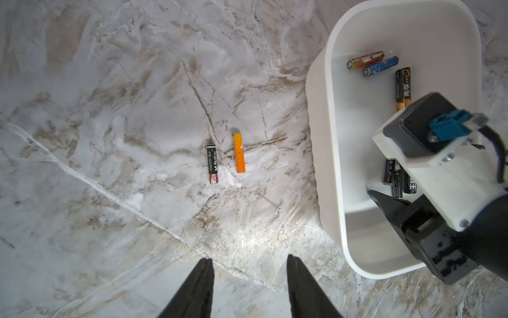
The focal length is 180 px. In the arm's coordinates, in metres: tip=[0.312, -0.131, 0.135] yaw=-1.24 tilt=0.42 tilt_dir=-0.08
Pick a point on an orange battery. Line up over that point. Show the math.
Orange battery: pixel (237, 137)
Where the gripper would land: (233, 200)
Gap right in the picture: about 0.004 m
Gap up in the picture: about 0.070 m
Picture right, in the arm's axes = (cos(yaw), sin(yaw)) = (cos(-1.24), sin(-1.24)) = (0.325, -0.946)
Picture up, in the arm's axes = (-sin(yaw), cos(yaw)) = (0.946, 0.325)
Move = gap right * picture right + gap up * picture up = 0.004 * (0.325, -0.946) + 0.070 * (0.946, 0.325) = (0.068, 0.019) m
Goal = tip + move = (0.312, -0.131) + (0.068, 0.019) = (0.380, -0.112) m
Distance to move = sqrt(0.068^2 + 0.019^2) = 0.071 m
Already lined up (within 0.02 m)? 0.071 >= 0.02, so no
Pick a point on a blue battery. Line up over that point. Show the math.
Blue battery: pixel (390, 62)
Where the gripper would land: (233, 200)
Gap right in the picture: about 0.193 m
Gap up in the picture: about 0.157 m
Picture right, in the arm's axes = (cos(yaw), sin(yaw)) = (cos(-1.24), sin(-1.24)) = (0.325, -0.946)
Picture up, in the arm's axes = (-sin(yaw), cos(yaw)) = (0.946, 0.325)
Move = gap right * picture right + gap up * picture up = 0.193 * (0.325, -0.946) + 0.157 * (0.946, 0.325) = (0.211, -0.132) m
Goal = tip + move = (0.312, -0.131) + (0.211, -0.132) = (0.523, -0.263) m
Distance to move = sqrt(0.211^2 + (-0.132)^2) = 0.249 m
Already lined up (within 0.02 m)? 0.249 >= 0.02, so no
